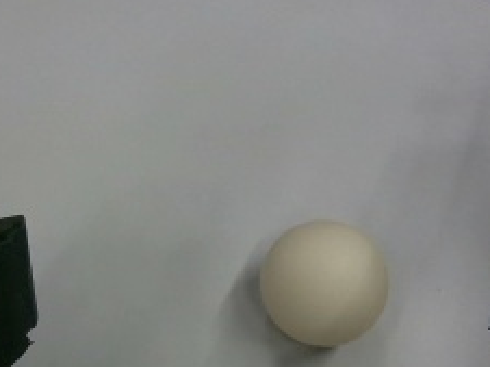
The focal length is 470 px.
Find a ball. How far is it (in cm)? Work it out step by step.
Pixel: (324, 283)
Edges: (323, 220), (323, 348)
Size in pixels = 348 − 220 = 128 px
Physical size ≈ 3.9 cm
Distance = focal length × physical size ÷ size in pixels = 470 × 3.9 ÷ 128 = 14.3 cm
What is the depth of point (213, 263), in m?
0.177
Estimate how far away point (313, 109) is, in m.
0.227
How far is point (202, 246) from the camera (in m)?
0.181
